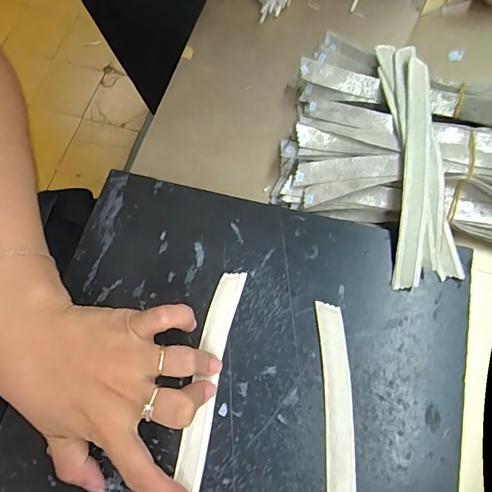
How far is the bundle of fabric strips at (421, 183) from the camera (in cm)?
32.7
